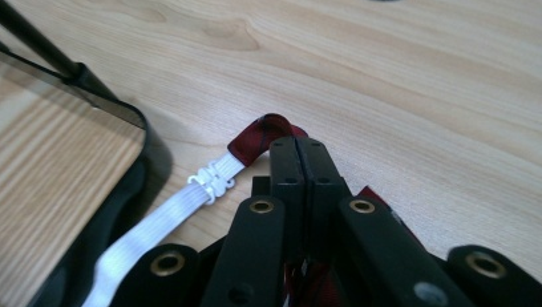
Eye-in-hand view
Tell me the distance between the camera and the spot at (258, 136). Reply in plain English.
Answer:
The distance between the camera and the spot at (258, 136) comes out to 12.3 cm.
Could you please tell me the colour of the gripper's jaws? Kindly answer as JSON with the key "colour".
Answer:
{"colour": "black"}
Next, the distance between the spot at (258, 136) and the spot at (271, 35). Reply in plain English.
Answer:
The 3D distance between the spot at (258, 136) and the spot at (271, 35) comes to 8.3 cm.
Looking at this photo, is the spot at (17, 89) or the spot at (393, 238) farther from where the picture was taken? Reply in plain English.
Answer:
From the camera's viewpoint, the farther of the spot at (17, 89) and the spot at (393, 238) is the spot at (17, 89).
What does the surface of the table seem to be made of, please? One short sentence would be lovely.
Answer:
It seems to be made of light wood or a wood-effect material.
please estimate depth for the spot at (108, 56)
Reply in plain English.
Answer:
The spot at (108, 56) sits 17.5 cm from the camera.
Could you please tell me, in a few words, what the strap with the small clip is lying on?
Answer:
On the table
